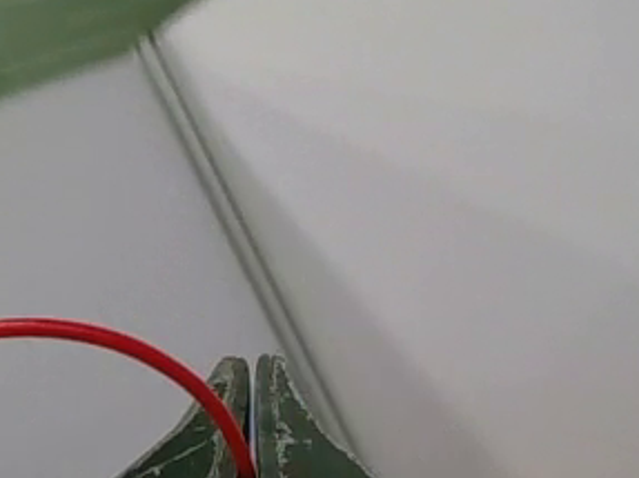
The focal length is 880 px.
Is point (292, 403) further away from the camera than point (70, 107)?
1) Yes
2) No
2
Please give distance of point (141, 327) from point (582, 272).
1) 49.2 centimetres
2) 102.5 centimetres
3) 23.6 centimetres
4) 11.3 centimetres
1
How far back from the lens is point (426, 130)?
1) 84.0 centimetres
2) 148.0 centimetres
1
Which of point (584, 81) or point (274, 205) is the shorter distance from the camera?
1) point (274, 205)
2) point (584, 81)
2
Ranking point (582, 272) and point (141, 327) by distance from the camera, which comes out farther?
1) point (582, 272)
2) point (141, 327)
2
